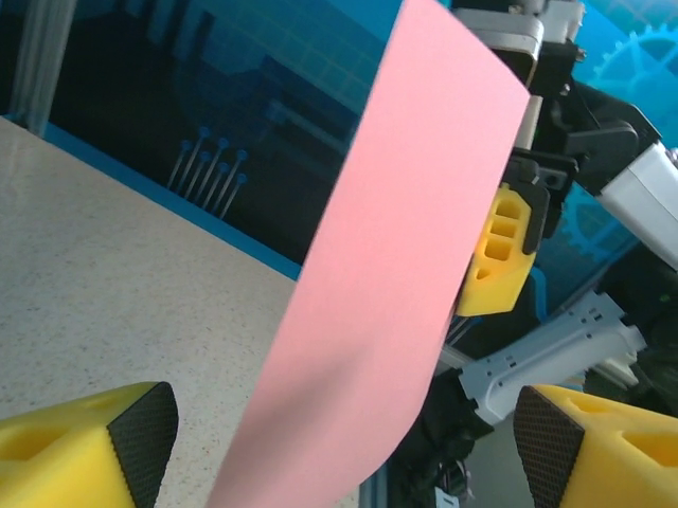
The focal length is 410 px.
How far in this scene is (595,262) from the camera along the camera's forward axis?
753 millimetres

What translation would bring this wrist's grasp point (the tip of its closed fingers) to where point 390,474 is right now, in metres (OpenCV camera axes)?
(0.065, 0.252, 0.437)

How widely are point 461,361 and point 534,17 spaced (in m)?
0.783

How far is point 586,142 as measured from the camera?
0.887 feet

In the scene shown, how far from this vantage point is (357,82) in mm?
650

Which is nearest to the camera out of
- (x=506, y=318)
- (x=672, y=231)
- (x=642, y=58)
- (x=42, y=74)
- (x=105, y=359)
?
(x=672, y=231)

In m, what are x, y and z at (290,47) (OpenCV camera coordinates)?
(-0.074, -0.320, 0.635)

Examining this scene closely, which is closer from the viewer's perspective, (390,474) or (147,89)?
(390,474)

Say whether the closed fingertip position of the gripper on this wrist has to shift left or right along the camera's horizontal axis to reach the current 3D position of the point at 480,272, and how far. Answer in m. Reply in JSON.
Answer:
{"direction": "right", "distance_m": 0.060}

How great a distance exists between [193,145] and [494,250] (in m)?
0.659

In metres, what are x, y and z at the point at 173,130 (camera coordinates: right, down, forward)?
(-0.288, -0.214, 0.714)

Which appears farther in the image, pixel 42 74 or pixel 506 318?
pixel 506 318

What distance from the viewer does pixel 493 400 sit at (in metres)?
0.470

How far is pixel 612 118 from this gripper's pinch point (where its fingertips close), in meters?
0.289

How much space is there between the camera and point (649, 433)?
6.8 cm

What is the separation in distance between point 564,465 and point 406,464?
1.735 feet

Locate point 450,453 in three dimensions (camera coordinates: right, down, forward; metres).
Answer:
(0.135, 0.242, 0.496)

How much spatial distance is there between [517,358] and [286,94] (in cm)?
51.6

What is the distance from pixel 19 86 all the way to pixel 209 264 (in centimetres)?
42.5

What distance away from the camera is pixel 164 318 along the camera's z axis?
1.746 ft

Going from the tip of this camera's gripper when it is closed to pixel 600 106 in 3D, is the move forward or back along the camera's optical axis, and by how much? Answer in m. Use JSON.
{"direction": "forward", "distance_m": 0.183}

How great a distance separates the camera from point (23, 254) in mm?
488

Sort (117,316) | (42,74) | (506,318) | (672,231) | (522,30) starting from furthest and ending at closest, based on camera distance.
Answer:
(506,318)
(42,74)
(117,316)
(672,231)
(522,30)

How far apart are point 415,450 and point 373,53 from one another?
0.571m

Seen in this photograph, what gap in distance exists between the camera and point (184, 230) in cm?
69.1

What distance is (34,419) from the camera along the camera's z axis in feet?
0.231
